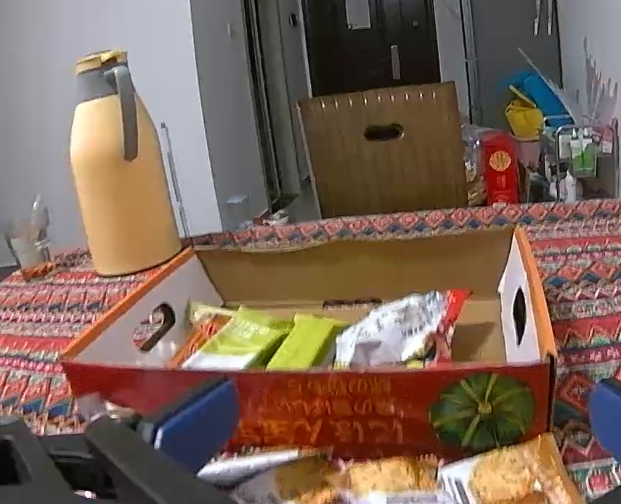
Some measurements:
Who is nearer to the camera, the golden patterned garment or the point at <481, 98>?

not in frame

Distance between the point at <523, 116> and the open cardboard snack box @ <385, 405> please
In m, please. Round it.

2.6 meters

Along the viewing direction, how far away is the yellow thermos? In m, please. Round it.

0.7 meters

